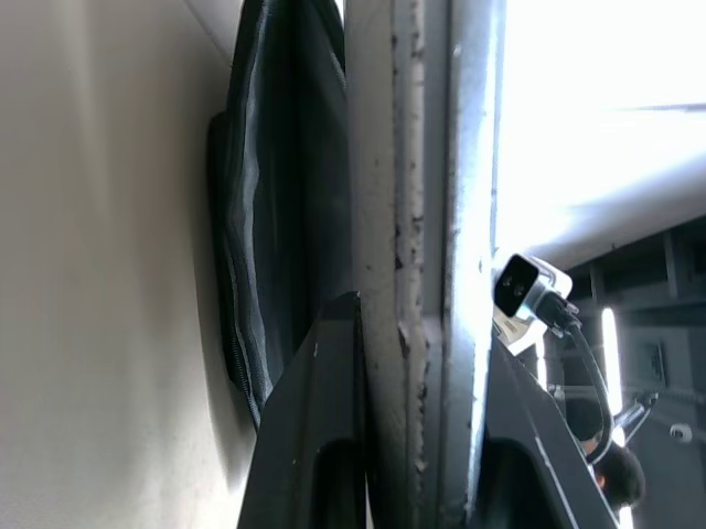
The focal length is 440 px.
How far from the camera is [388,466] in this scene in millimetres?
63

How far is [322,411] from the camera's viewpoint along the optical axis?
0.061 metres

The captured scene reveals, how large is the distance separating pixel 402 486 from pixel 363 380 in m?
0.016

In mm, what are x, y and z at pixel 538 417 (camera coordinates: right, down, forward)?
(28, 23, 64)

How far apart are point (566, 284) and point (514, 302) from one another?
0.034m

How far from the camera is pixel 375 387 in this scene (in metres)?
0.062

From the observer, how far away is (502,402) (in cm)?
6.5

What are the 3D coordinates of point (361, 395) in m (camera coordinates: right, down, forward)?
(0.001, 0.019, 0.064)

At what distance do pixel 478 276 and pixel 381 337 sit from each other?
0.015 metres

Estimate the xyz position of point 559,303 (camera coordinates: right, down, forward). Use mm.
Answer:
(133, 26, 278)

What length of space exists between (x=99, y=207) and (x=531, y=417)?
142 millimetres

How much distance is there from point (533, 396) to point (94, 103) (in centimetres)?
15.8

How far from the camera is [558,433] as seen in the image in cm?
6.2

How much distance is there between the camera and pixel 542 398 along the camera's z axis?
0.067 m

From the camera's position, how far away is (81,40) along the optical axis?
141 mm

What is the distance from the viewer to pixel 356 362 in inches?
2.68

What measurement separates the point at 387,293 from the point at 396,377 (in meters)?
0.011

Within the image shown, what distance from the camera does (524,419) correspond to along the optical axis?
0.207 feet
